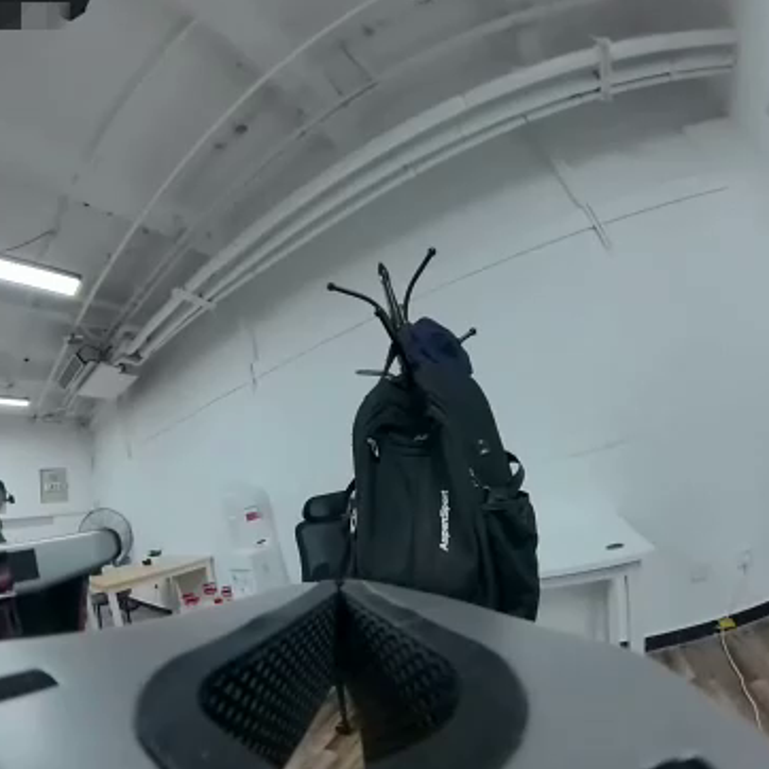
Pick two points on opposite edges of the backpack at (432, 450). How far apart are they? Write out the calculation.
Physical size ≈ 29.4 cm
Edges: (352, 447), (511, 454)
Size in pixels = √((511 − 352)² + (454 − 447)²) = 159 px
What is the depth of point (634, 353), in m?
1.177
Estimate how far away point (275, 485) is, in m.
2.291
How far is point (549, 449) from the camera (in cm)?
139.7
